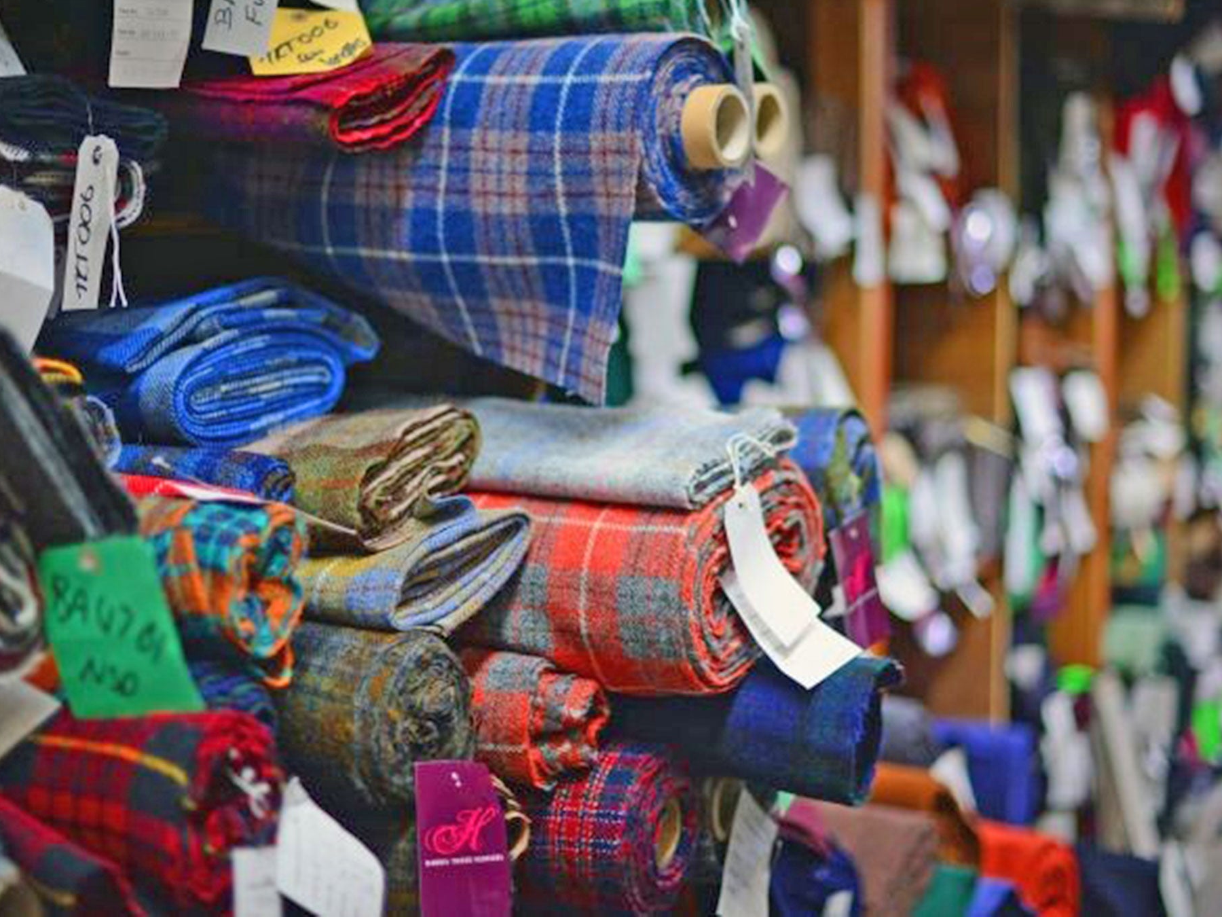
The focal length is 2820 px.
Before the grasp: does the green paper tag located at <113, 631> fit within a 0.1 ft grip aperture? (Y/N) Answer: N
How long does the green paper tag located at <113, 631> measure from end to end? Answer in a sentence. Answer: Taking its longest dimension, the green paper tag located at <113, 631> measures about 0.3 ft.
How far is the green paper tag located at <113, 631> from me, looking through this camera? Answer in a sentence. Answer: In this image, the depth of the green paper tag located at <113, 631> is roughly 5.4 ft.
